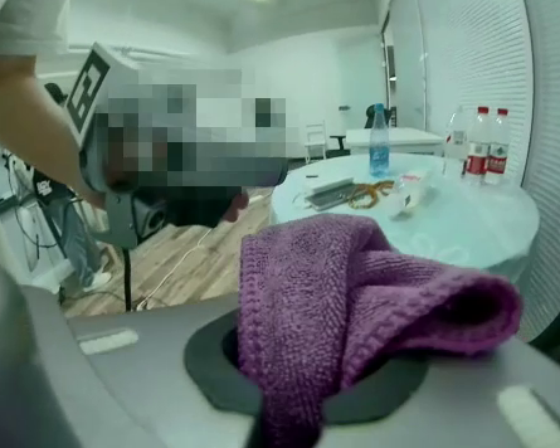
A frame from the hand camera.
Range to the spot at (408, 22)? The spot at (408, 22) sits about 0.90 metres away.
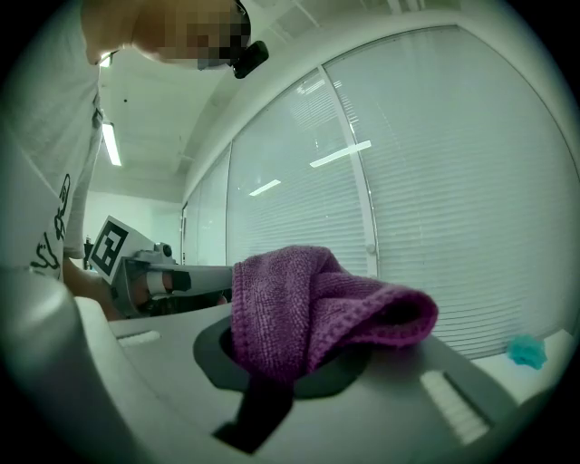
Range to the spot at (169, 214)? The spot at (169, 214) sits about 3.06 metres away.
